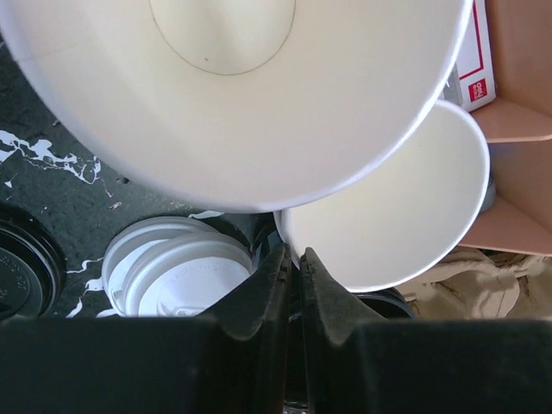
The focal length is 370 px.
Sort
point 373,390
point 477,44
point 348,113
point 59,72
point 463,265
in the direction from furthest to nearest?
point 463,265 > point 477,44 > point 348,113 > point 59,72 > point 373,390

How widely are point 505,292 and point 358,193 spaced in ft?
0.554

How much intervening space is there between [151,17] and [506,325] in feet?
0.512

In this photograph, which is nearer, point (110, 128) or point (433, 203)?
point (110, 128)

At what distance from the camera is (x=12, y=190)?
22.2 cm

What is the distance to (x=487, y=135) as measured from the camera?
0.598ft

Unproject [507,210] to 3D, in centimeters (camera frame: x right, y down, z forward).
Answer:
(15.6, 0.2, 23.9)

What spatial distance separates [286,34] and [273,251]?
0.314 feet

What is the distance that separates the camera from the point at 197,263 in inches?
9.29

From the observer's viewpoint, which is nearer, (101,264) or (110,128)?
(110,128)

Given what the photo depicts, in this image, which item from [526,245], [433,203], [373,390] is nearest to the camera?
[373,390]

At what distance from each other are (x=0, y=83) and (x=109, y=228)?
96mm

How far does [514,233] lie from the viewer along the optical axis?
0.226 meters

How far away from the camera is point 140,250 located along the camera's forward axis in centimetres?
23.4

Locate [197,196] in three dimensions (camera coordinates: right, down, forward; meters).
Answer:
(-0.017, -0.002, 0.084)

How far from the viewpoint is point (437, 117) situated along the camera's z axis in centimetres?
13.1

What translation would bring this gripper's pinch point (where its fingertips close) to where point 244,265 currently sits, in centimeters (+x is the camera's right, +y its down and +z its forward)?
(-2.8, 2.0, 10.1)

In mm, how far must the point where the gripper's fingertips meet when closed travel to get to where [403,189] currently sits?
59

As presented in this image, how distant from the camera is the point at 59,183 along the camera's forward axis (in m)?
0.225

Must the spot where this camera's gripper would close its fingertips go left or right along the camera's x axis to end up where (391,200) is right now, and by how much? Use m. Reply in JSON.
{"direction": "right", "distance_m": 0.046}

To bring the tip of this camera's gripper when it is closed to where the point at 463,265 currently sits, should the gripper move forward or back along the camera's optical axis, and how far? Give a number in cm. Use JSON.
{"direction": "forward", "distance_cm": 8.7}

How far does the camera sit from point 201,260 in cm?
23.5

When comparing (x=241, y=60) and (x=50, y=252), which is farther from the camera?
(x=50, y=252)

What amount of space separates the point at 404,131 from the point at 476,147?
6.8 centimetres

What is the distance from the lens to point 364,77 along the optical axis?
103 millimetres

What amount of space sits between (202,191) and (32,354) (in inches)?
2.17

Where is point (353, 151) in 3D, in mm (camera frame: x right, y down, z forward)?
(19, -14, 92)
